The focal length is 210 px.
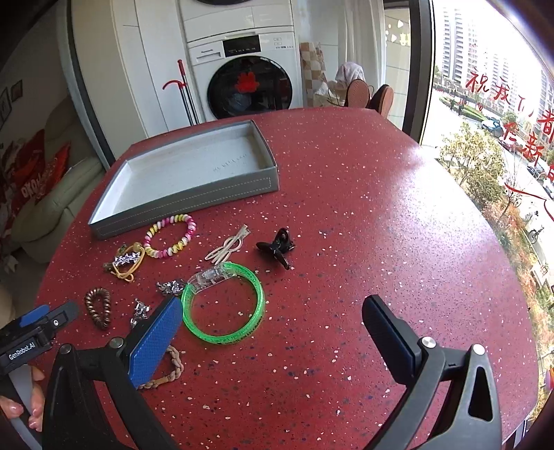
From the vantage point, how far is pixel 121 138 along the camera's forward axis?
0.838 metres

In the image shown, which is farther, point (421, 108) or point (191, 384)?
point (421, 108)

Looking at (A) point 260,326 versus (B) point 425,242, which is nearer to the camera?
(A) point 260,326

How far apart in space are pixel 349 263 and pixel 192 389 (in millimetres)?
180

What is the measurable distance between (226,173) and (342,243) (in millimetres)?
199

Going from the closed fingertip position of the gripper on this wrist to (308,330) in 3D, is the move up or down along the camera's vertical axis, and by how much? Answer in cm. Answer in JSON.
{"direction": "down", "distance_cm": 3.9}

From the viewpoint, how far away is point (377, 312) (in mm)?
86

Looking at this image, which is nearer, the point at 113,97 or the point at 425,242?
the point at 425,242

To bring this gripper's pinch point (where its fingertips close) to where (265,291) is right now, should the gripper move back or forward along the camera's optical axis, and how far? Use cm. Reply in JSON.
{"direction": "forward", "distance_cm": 5.5}

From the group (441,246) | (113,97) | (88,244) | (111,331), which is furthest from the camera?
(113,97)

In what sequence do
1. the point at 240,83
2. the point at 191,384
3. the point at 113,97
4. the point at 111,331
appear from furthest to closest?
the point at 240,83 > the point at 113,97 > the point at 111,331 > the point at 191,384

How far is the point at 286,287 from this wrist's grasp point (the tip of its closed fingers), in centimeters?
5.7

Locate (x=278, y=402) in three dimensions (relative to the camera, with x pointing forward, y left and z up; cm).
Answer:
(12.1, -0.6, -12.1)

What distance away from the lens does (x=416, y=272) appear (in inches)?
6.81

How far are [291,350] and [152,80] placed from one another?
1.431m

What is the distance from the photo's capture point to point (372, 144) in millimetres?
342

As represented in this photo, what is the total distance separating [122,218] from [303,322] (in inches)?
10.19

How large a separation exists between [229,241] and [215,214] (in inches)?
2.04

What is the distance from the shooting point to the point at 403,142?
0.346 meters

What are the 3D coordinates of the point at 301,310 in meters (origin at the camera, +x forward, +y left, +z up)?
(0.169, -0.025, -0.062)

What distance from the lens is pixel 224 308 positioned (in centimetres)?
17.7

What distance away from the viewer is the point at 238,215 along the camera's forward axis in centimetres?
25.1

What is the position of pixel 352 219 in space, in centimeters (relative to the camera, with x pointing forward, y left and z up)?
(22.7, -9.1, 1.9)

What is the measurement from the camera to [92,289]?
199 millimetres

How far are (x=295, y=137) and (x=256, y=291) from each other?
31.6cm

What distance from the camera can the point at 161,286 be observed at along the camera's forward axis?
0.601 ft

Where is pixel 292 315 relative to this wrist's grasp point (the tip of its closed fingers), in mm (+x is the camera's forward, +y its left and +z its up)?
(38, -16, -28)
